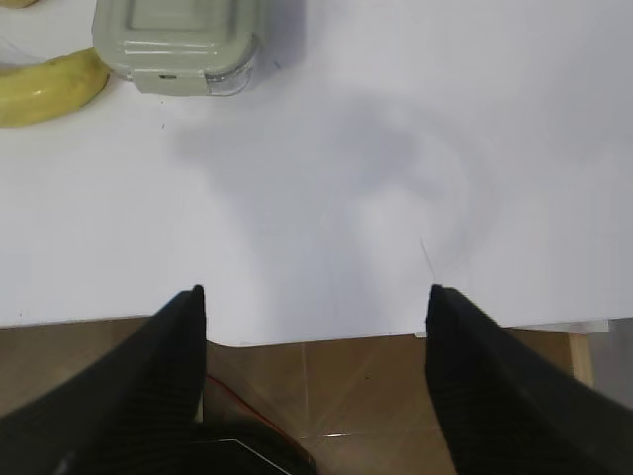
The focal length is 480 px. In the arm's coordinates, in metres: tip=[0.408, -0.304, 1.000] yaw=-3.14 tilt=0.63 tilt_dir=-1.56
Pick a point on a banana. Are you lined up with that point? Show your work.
Banana: at (49, 84)
Spot straight below the gripper: (310, 320)
Error right in the image ≈ -0.169 m
Error up in the image ≈ 0.153 m
Image right, in the arm's axes = (cos(yaw), sin(yaw)) = (cos(-3.14), sin(-3.14)) = (-1.000, -0.002)
Image up, in the arm's axes = (-sin(yaw), cos(yaw)) = (0.002, -1.000)
Move = error right * image right + error up * image up = -0.169 * (-1.000, -0.002) + 0.153 * (0.002, -1.000) = (0.169, -0.153) m
Target = tip + move = (0.408, -0.304) + (0.169, -0.153) = (0.577, -0.457) m
Length of the move = sqrt(0.169^2 + (-0.153)^2) = 0.228 m
Lined up (within 0.02 m)? 0.228 >= 0.02, so no
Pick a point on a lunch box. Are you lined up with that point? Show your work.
Lunch box: at (179, 41)
Spot straight below the gripper: (310, 320)
Error right in the image ≈ -0.078 m
Error up in the image ≈ 0.166 m
Image right, in the arm's axes = (cos(yaw), sin(yaw)) = (cos(-3.14), sin(-3.14)) = (-1.000, -0.002)
Image up, in the arm's axes = (-sin(yaw), cos(yaw)) = (0.002, -1.000)
Move = error right * image right + error up * image up = -0.078 * (-1.000, -0.002) + 0.166 * (0.002, -1.000) = (0.078, -0.166) m
Target = tip + move = (0.408, -0.304) + (0.078, -0.166) = (0.486, -0.470) m
Length of the move = sqrt(0.078^2 + (-0.166)^2) = 0.183 m
Lined up (within 0.02 m)? 0.183 >= 0.02, so no
